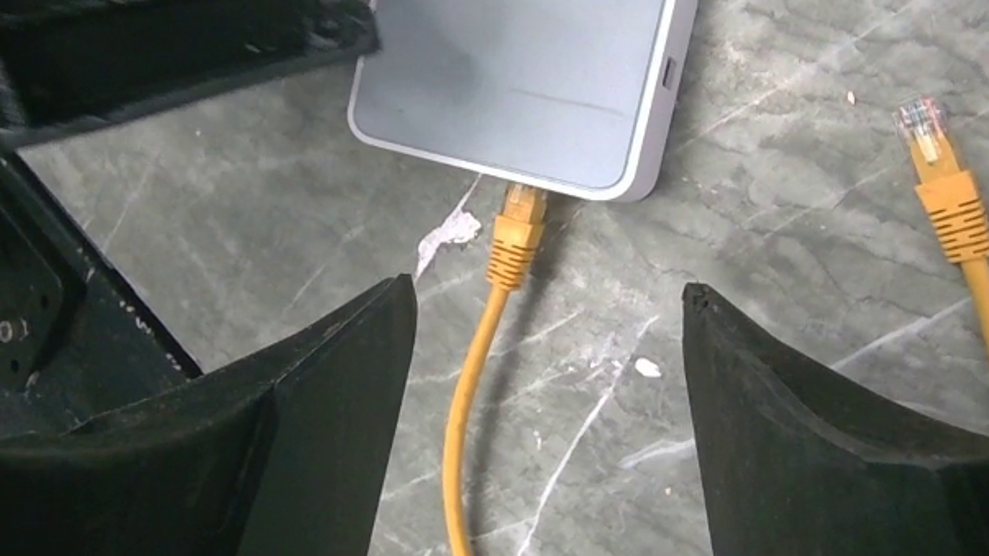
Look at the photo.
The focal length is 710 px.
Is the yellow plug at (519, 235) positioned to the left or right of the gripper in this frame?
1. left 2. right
1.

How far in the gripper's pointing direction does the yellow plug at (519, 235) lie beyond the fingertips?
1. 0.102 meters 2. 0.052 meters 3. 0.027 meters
2.

